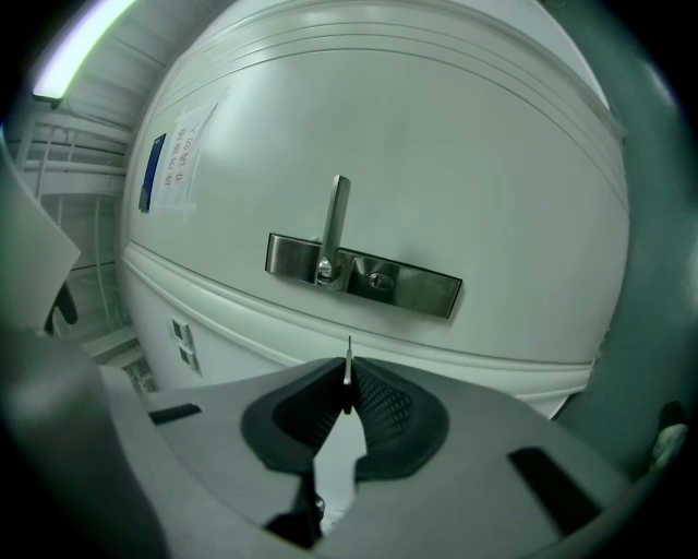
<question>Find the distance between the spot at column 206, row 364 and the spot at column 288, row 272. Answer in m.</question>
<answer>0.47 m</answer>
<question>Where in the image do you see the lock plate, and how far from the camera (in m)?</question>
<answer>column 421, row 288, 0.24 m</answer>
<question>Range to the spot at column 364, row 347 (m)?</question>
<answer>0.28 m</answer>
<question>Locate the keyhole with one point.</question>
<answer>column 378, row 282</answer>
